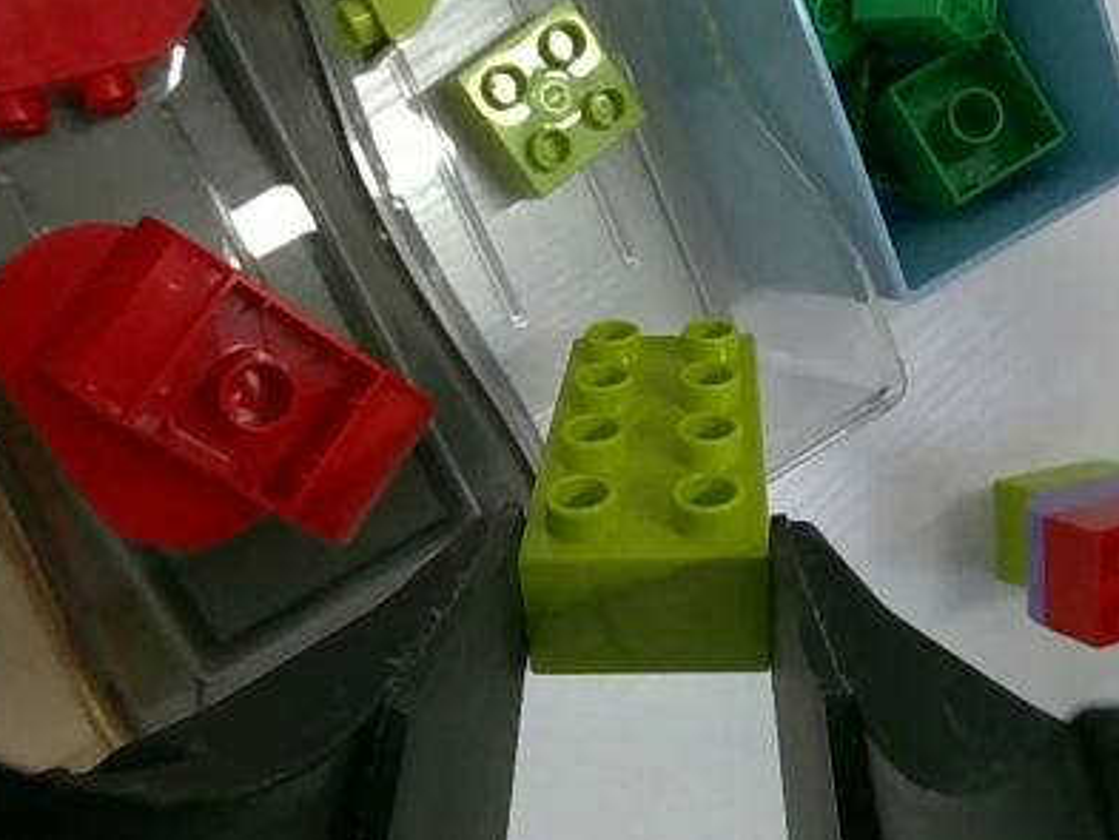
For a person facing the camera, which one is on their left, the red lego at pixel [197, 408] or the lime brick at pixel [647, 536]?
the lime brick

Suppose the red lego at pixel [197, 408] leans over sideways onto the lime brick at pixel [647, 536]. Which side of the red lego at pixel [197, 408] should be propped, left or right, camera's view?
right

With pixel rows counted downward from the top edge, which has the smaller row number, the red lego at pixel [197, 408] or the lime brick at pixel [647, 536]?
the red lego

